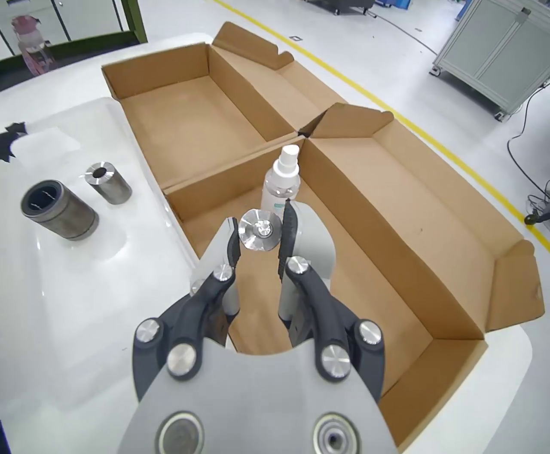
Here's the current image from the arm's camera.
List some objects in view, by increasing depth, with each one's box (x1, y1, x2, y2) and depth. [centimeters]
1. clear spray bottle: [261, 144, 301, 220]; 20.8 cm
2. small metal cylinder: [21, 180, 99, 240]; 21.9 cm
3. brown cardboard box: [104, 24, 544, 451]; 22.9 cm
4. small metal cylinder: [85, 162, 132, 205]; 26.1 cm
5. grey metal cabinet: [55, 0, 122, 40]; 123.4 cm

